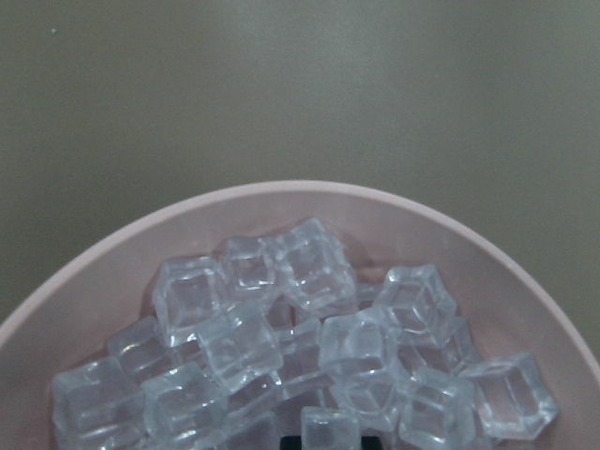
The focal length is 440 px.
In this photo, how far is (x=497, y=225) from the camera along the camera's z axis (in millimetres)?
263

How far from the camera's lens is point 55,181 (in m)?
0.222

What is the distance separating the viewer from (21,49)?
23.6 cm

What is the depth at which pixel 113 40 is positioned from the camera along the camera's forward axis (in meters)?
0.248

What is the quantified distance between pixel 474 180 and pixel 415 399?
0.161m

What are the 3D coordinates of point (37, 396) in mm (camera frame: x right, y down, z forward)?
(-78, 50, 129)

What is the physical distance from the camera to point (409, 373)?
157 mm

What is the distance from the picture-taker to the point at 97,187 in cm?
22.5

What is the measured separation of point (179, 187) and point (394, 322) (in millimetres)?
135

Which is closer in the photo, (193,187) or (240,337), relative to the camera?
(240,337)

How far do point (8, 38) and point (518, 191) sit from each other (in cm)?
30.9

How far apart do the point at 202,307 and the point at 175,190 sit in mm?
99

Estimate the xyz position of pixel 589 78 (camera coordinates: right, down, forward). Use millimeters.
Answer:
(205, -106, 308)

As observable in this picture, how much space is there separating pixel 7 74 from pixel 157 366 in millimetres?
188

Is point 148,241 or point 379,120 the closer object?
point 148,241

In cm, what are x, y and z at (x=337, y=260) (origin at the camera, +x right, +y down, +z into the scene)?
(1.3, 1.2, 15.8)

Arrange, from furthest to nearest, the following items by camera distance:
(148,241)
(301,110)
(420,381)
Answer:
(301,110), (420,381), (148,241)

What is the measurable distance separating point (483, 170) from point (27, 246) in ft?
0.844

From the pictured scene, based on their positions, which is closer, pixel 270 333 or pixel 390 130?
pixel 270 333

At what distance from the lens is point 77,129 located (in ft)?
0.758

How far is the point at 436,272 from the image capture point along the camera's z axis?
16.1 centimetres

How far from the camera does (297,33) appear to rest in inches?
10.71

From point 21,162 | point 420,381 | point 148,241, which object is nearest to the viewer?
point 148,241
